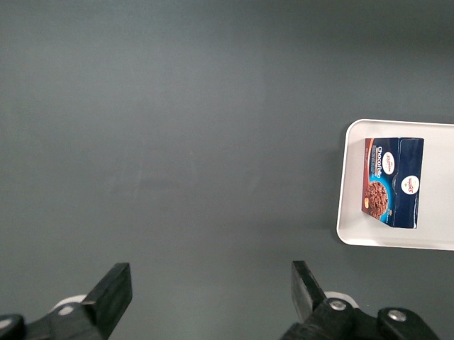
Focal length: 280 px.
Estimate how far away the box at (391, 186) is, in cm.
47.7
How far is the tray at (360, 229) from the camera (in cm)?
59.3
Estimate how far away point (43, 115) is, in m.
0.571
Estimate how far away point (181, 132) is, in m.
0.572
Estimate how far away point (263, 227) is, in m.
0.593
